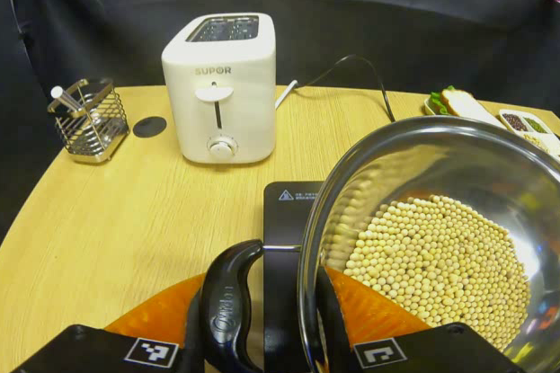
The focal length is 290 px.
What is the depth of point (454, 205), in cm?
20.9
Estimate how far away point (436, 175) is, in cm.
21.0
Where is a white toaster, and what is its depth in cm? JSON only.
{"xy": [218, 58], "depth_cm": 24.6}
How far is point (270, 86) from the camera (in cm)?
28.6
